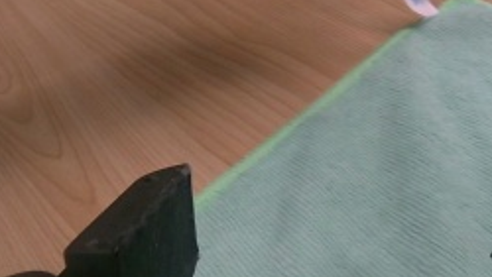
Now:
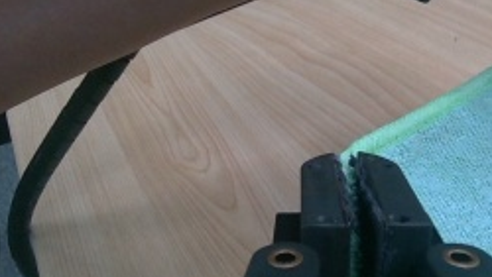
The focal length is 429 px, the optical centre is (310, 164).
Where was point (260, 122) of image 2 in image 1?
[68, 44]
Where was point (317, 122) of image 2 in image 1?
[124, 38]
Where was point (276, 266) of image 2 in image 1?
on the gripper
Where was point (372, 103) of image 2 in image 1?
[180, 16]
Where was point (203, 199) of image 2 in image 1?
out of view
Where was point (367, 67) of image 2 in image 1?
out of view
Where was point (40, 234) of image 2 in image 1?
out of view
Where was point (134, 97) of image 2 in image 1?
out of view
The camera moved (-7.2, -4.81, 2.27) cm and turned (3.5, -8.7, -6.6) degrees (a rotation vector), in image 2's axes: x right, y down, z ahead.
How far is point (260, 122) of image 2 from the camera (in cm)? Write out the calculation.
Same point in image 1: (68, 44)
Lens distortion: small
With the camera's turn undone = (68, 44) rotated by (-3.5, 8.7, 6.6) degrees = (163, 58)
Disparity in x = 163 - 260 = -97 px
Pixels from centre = 163 - 310 = -147 px
Depth = (focal length × move right - pixels from centre × move ahead) / disparity = (429 × (-7.2) - (-147) × 2.27) / (-97) = (-3088.8 - (-333.69)) / (-97) = -2755.11 / (-97) = 28.4 cm
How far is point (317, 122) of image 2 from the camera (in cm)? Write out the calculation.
Same point in image 1: (124, 38)
Lens distortion: small
With the camera's turn undone = (124, 38) rotated by (-3.5, 8.7, 6.6) degrees = (212, 56)
Disparity in x = 212 - 317 = -105 px
Pixels from centre = 212 - 310 = -98 px
Depth = (focal length × move right - pixels from centre × move ahead) / disparity = (429 × (-7.2) - (-98) × 2.27) / (-105) = (-3088.8 - (-222.46)) / (-105) = -2866.34 / (-105) = 27.3 cm
